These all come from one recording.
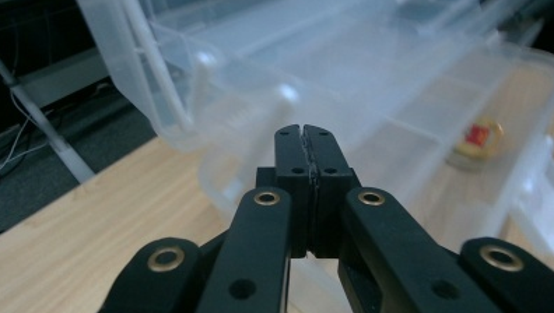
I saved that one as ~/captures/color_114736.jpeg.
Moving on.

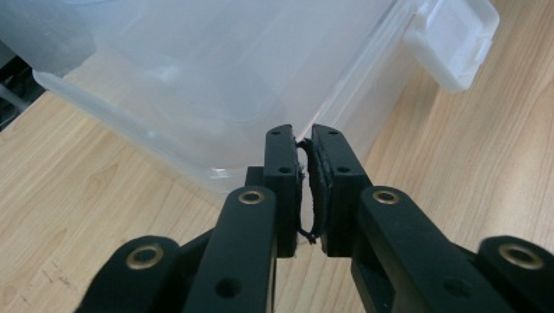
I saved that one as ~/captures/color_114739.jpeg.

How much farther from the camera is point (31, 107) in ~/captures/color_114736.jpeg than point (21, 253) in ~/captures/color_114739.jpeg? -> 1040mm
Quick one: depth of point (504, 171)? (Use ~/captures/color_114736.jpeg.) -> 326mm
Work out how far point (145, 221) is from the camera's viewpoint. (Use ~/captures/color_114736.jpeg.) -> 322mm
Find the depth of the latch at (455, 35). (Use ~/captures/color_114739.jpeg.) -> 184mm
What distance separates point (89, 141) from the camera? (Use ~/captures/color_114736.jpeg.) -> 1541mm
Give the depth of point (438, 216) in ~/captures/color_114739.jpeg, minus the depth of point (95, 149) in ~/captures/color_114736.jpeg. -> -1309mm
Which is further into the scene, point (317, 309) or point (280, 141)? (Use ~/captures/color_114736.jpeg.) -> point (317, 309)
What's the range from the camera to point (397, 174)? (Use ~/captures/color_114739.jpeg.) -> 212mm
